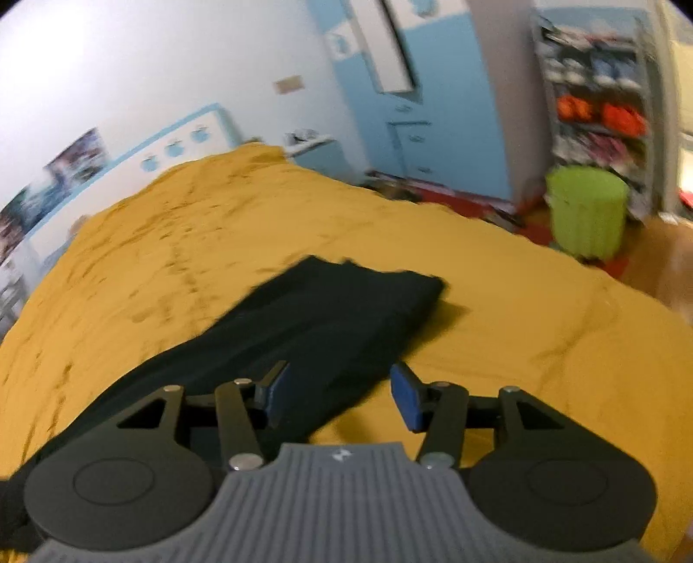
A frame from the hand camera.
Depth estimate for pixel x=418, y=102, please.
about 1.36 meters

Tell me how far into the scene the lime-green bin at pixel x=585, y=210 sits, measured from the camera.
about 0.81 meters

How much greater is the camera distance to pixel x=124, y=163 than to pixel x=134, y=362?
about 1.16 meters

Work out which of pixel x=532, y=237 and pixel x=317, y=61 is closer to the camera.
pixel x=532, y=237

